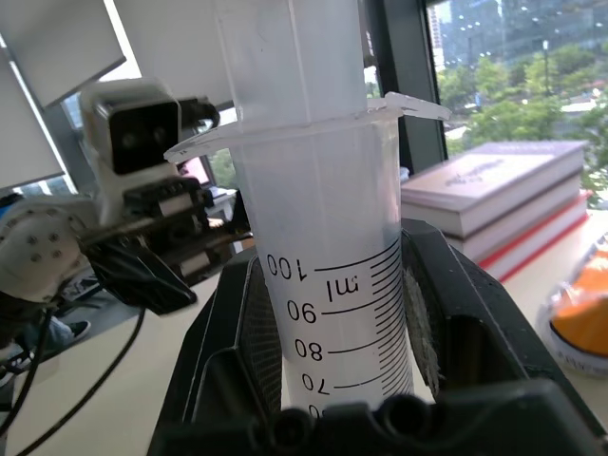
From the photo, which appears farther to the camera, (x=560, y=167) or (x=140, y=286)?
(x=560, y=167)

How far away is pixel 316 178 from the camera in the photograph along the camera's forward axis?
70 mm

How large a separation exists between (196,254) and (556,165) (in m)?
0.389

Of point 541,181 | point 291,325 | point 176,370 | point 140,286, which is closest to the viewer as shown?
point 176,370

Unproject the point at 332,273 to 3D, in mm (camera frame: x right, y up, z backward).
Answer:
(6, -9, -75)

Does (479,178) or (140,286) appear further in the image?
(479,178)

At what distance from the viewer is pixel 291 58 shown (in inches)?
2.62

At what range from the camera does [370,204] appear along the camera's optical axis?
2.88 inches

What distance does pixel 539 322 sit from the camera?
0.953 ft

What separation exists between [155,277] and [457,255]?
124mm

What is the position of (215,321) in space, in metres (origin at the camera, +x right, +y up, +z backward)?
(-0.016, -0.017, -0.069)

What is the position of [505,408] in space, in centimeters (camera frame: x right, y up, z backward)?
(2.9, -2.6, -5.3)

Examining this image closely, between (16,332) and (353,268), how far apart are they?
0.314m

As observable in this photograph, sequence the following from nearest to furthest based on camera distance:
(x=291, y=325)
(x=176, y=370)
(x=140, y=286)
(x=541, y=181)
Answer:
(x=176, y=370) → (x=291, y=325) → (x=140, y=286) → (x=541, y=181)

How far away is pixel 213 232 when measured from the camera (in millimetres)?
220

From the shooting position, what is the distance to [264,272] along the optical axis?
0.271ft

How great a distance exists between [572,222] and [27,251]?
52.9 centimetres

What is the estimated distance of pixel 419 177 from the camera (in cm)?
48.3

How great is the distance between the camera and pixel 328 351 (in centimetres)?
8.2

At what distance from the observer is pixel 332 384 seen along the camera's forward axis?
0.086 m

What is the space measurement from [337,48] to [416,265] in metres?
0.044

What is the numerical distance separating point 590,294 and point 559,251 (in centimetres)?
15.7

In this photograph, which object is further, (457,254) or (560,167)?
(560,167)
